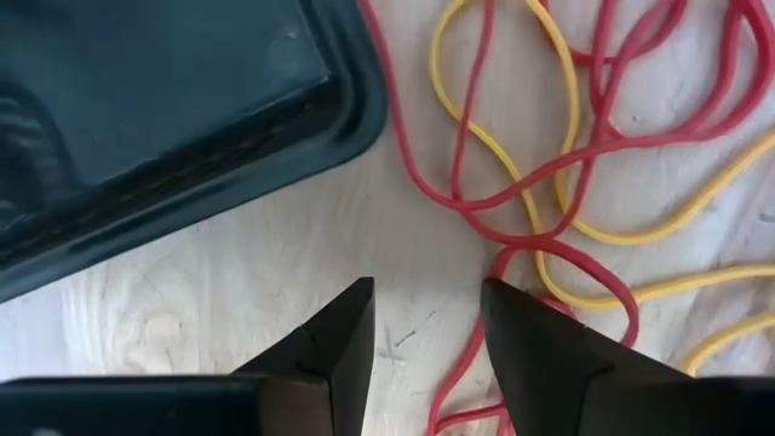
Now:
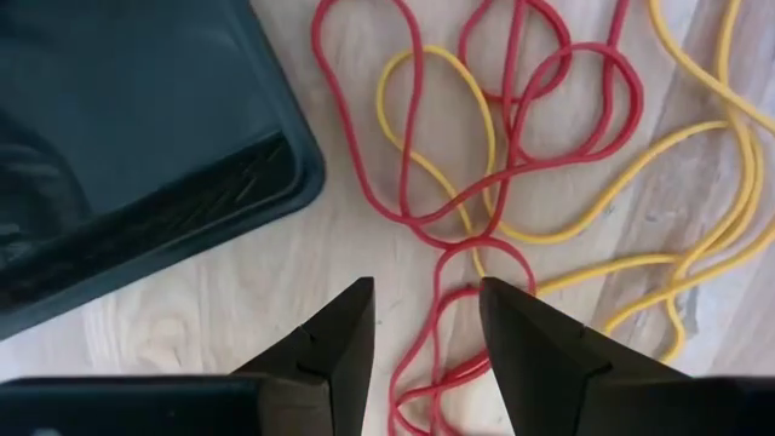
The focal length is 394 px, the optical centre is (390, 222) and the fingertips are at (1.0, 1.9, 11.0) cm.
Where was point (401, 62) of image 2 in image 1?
[465, 7]
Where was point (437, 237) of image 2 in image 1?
[494, 229]
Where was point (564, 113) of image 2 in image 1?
[668, 78]
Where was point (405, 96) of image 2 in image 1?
[467, 52]
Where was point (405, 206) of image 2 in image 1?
[456, 187]
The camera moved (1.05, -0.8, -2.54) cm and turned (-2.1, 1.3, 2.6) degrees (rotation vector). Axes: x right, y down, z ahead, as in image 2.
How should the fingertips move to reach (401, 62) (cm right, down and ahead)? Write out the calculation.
Match in image 1: (465, 7)
Lens distortion: small
With the camera's turn undone = (465, 7) rotated by (2.1, -1.3, -2.6) degrees = (447, -14)
Shift in y = -14 - 62 = -76 px
Pixels from centre = -14 - 222 = -236 px
Depth = (focal length * move down - pixels from centre * move ahead) / shift = (394 * (-0.8) - (-236) * (-2.54)) / (-76) = (-315.2 - 599.44) / (-76) = -914.64 / (-76) = 12.0 cm
Right of the camera = (x - centre x) * depth / focal length = (401 - 390) * 12.0 / 394 = 0.3 cm
Down from the camera = (y - centre y) * depth / focal length = (62 - 222) * 12.0 / 394 = -4.9 cm
Offset = (right, down, depth) - fingertips = (0.3, -4.9, 12.0) - (1.0, 1.9, 11.0) = (-0.7, -6.8, 1.0) cm
If I closed now, would that point be between the fingertips? no
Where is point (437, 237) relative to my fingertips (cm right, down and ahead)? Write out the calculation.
Match in image 1: (494, 229)
Lens distortion: small
With the camera's turn undone = (494, 229) rotated by (2.1, -1.3, -2.6) degrees = (484, 210)
Shift in x = 484 - 437 = 47 px
Pixels from centre = 484 - 390 = 94 px
Depth = (focal length * move right - pixels from centre * move ahead) / shift = (394 * 1.05 - 94 * (-2.54)) / 47 = (413.7 - (-238.76)) / 47 = 652.46 / 47 = 13.9 cm
Right of the camera = (x - centre x) * depth / focal length = (437 - 390) * 13.9 / 394 = 1.7 cm
Down from the camera = (y - centre y) * depth / focal length = (237 - 222) * 13.9 / 394 = 0.5 cm
Offset = (right, down, depth) - fingertips = (1.7, 0.5, 13.9) - (1.0, 1.9, 11.0) = (0.7, -1.4, 2.9) cm
If I closed now, would that point be between the fingertips? no
